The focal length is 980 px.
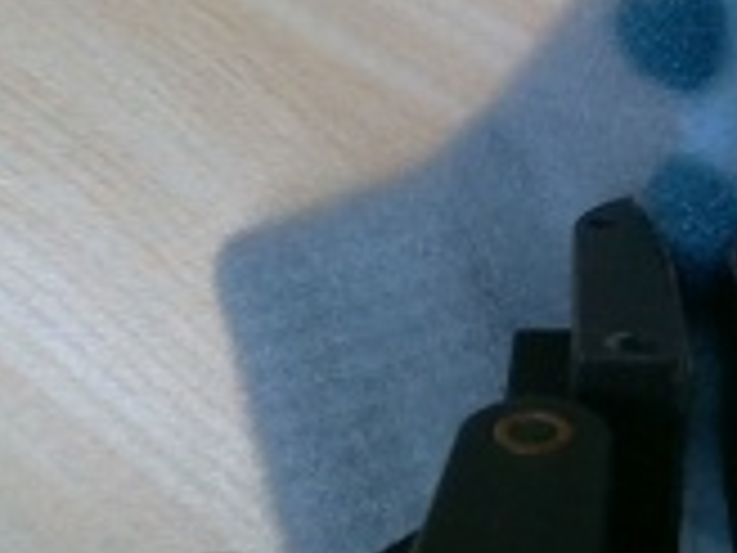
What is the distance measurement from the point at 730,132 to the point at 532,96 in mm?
21

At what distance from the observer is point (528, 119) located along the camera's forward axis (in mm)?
95

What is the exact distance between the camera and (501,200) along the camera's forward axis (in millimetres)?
91

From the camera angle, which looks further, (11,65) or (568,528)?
(11,65)

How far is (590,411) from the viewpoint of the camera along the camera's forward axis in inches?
2.67

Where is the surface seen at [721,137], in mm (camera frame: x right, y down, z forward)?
(32, -13, 84)

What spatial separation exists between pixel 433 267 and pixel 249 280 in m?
0.04

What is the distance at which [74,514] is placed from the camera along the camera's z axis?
132 mm

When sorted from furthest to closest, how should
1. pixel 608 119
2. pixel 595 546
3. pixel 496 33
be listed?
pixel 496 33, pixel 608 119, pixel 595 546

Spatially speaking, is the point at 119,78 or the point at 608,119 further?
the point at 119,78

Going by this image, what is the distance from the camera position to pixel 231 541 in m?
0.13

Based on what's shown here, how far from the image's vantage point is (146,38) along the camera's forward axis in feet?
0.44

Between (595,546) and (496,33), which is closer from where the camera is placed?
(595,546)

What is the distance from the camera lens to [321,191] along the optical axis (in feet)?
0.41

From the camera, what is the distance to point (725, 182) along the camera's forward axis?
0.08 meters

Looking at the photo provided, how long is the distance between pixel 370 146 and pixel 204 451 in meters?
0.04

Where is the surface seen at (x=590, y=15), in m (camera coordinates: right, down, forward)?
(0.027, -0.032, 0.115)

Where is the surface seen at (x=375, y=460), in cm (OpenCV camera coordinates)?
(0.1, 1.7, 9.3)

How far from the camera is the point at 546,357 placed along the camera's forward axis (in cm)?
8.3

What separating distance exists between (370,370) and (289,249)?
3.3cm

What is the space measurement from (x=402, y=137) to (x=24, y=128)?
0.05m

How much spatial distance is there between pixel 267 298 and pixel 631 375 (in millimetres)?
60

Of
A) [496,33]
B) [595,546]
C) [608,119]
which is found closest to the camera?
[595,546]
